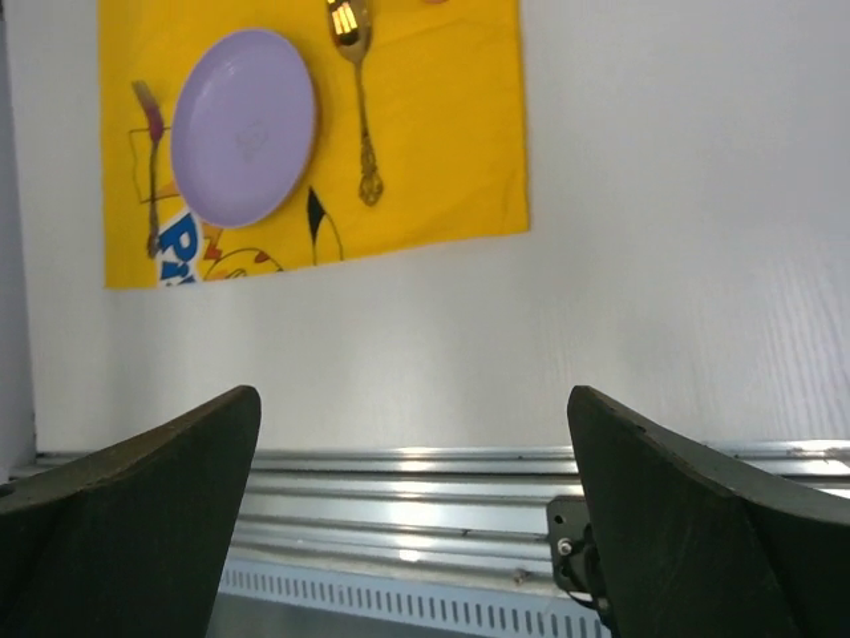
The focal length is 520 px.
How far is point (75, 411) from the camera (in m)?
0.700
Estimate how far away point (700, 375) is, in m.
0.360
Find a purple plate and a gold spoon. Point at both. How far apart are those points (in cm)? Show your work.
Purple plate: at (243, 126), depth ≈ 54.6 cm
Gold spoon: at (343, 25), depth ≈ 46.7 cm
Offset in the image plane ≈ 13.3 cm
Depth offset = 54.6 - 46.7 = 7.9 cm
Distance = sqrt(offset in the image plane^2 + depth offset^2) = sqrt(13.3^2 + 7.9^2) = 15.5 cm
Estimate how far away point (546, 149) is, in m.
0.407
